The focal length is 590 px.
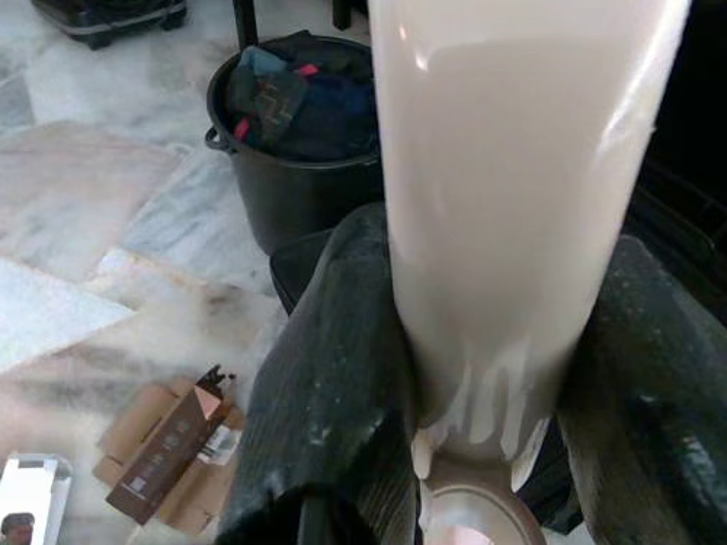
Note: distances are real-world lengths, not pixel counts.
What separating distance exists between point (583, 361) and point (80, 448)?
2.898 ft

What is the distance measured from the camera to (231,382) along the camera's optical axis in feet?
2.805

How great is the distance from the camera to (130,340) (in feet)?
2.999

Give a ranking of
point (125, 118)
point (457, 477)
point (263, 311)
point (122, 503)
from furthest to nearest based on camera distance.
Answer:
point (125, 118) > point (263, 311) > point (122, 503) > point (457, 477)

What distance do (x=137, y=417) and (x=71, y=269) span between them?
304 mm

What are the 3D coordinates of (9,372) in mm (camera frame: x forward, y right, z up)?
(883, -507, -143)

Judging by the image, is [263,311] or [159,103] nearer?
[263,311]

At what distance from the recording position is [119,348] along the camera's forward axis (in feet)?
2.973

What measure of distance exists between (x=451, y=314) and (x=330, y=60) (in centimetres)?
85.6

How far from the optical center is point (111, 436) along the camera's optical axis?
821mm

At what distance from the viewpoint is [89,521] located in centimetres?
76.8

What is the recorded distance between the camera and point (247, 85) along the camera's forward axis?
82.1 cm

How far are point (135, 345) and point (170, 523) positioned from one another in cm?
27.1

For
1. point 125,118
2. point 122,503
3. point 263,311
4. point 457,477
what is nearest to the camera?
point 457,477

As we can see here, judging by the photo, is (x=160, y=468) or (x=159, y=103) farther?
(x=159, y=103)

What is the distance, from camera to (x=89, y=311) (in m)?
0.941

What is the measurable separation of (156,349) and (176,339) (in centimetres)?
3.2

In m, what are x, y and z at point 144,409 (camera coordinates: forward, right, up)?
(0.837, -0.298, -0.186)

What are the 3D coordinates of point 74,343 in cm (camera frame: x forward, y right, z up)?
(91.0, -42.9, -10.5)

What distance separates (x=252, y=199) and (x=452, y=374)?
834 mm

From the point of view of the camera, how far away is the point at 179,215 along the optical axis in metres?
1.058

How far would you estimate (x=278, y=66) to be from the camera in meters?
0.862
